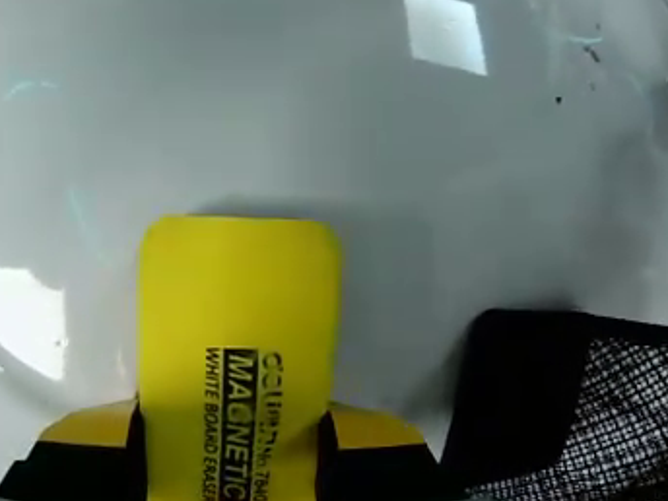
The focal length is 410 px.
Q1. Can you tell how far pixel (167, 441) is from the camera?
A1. Around 83 millimeters

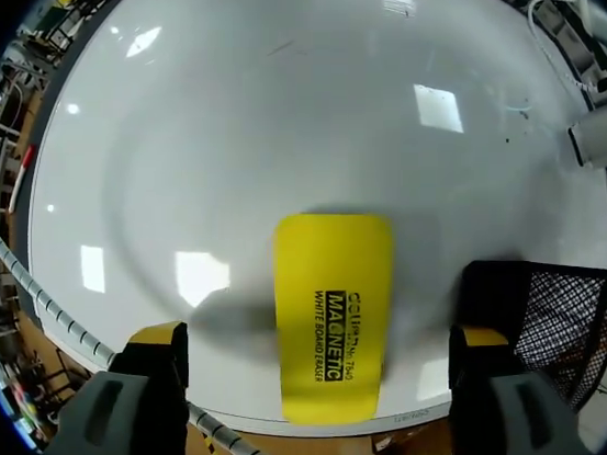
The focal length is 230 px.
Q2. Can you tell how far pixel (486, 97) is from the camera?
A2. Around 120 millimeters

